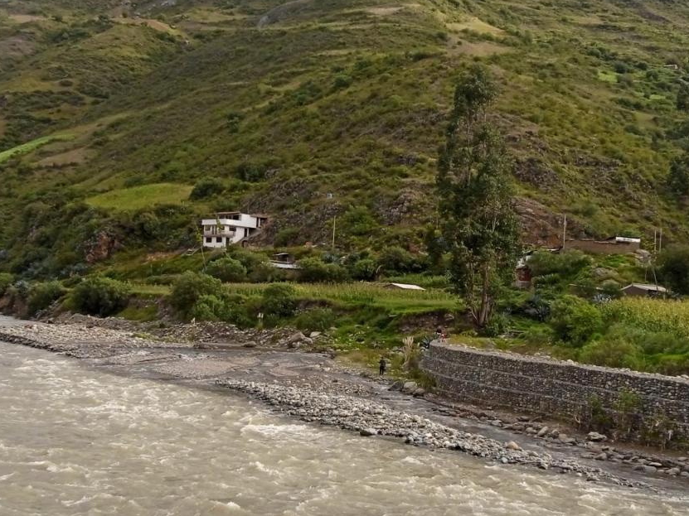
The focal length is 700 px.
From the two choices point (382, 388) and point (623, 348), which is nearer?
point (623, 348)

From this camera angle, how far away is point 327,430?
22983mm

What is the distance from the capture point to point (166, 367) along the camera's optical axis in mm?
36671

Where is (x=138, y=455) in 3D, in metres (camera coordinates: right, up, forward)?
(-5.44, -5.26, 18.71)

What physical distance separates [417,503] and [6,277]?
74.1 m

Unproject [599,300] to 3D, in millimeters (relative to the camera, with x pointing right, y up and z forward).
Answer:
(15033, -2487, 40729)

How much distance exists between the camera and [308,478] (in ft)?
56.3

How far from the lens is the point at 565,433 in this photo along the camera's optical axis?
22.6 meters

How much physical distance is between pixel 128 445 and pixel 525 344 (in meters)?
19.9

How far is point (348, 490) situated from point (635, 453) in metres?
9.18

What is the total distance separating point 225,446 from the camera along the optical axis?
2032 cm

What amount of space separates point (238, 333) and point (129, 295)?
17901 millimetres

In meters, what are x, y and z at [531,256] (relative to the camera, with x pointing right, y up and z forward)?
(14.27, 0.12, 52.99)

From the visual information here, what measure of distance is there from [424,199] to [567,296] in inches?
1350

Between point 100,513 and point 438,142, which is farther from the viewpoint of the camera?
point 438,142

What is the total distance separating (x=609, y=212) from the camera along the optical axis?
67.8m

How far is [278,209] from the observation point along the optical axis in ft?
263

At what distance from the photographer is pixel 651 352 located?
84.8ft

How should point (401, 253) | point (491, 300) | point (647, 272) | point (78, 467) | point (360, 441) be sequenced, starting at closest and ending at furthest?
1. point (78, 467)
2. point (360, 441)
3. point (491, 300)
4. point (647, 272)
5. point (401, 253)

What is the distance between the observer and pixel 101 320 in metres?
58.2

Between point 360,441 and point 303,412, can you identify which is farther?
point 303,412

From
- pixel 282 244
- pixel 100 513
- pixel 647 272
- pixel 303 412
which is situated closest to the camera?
pixel 100 513

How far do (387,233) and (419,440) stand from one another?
44669 millimetres
